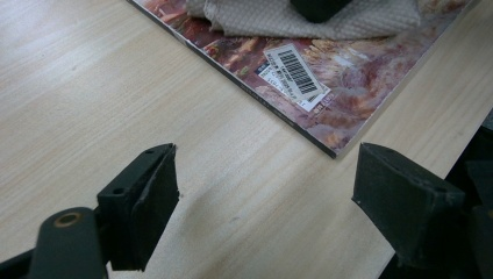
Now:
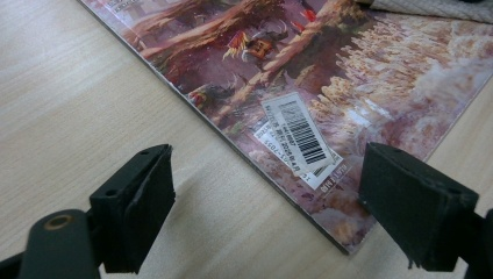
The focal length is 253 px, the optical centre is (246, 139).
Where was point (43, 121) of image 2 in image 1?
[83, 74]
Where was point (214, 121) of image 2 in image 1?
[226, 66]
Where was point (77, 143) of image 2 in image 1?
[113, 89]
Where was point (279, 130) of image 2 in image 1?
[279, 71]
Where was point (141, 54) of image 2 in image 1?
[161, 19]
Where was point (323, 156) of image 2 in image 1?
[315, 88]
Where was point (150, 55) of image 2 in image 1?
[169, 19]
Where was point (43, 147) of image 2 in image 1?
[86, 92]
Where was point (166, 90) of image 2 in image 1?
[184, 47]
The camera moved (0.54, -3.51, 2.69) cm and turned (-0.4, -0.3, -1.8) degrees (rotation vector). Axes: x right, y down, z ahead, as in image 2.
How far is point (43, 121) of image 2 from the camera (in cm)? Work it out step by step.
Match in image 1: (83, 74)
Lens distortion: small
With the camera's turn undone = (83, 74) rotated by (0.4, 0.3, 1.8) degrees = (87, 67)
Shift in y = 67 - 121 = -54 px
Pixels from centre = 67 - 139 = -72 px
Depth = (focal length * move down - pixels from centre * move ahead) / shift = (253 * (-3.51) - (-72) * 2.69) / (-54) = (-888.03 - (-193.68)) / (-54) = -694.35 / (-54) = 12.9 cm
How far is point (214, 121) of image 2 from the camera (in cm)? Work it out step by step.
Match in image 1: (226, 66)
Lens distortion: small
With the camera's turn undone = (226, 66) rotated by (0.4, 0.3, 1.8) degrees = (230, 64)
Shift in y = 64 - 121 = -57 px
Pixels from centre = 64 - 139 = -75 px
Depth = (focal length * move down - pixels from centre * move ahead) / shift = (253 * (-3.51) - (-75) * 2.69) / (-57) = (-888.03 - (-201.75)) / (-57) = -686.28 / (-57) = 12.0 cm
